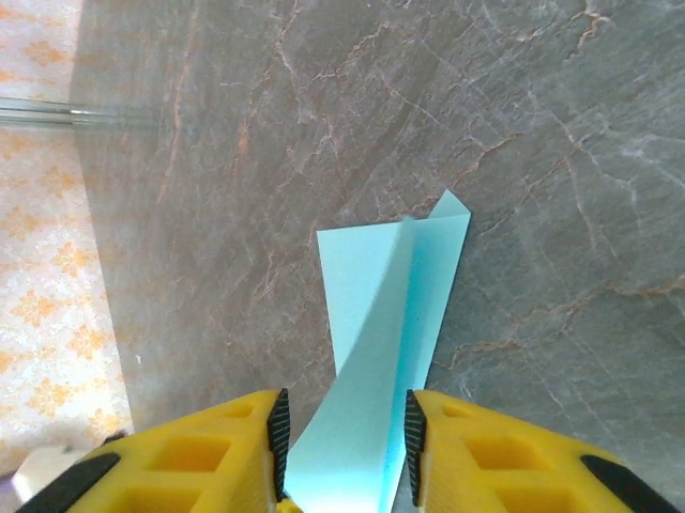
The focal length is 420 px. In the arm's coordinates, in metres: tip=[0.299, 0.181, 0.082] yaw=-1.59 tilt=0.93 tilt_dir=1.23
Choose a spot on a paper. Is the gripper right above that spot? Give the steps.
Paper: pixel (389, 273)
Going straight down, the gripper lands at: (509, 337)
Error right in the image ~ -0.052 m
Error up in the image ~ 0.011 m
Image right, in the arm's axes = (cos(yaw), sin(yaw)) = (cos(-1.59), sin(-1.59)) = (-0.019, -1.000)
Image up, in the arm's axes = (-sin(yaw), cos(yaw)) = (1.000, -0.019)
Move = error right * image right + error up * image up = -0.052 * (-0.019, -1.000) + 0.011 * (1.000, -0.019) = (0.012, 0.052) m
Goal = tip + move = (0.299, 0.181) + (0.012, 0.052) = (0.311, 0.233) m
Distance to move = sqrt(0.012**2 + 0.052**2) = 0.053 m
Lined up (within 0.02 m)? 0.053 >= 0.02, so no
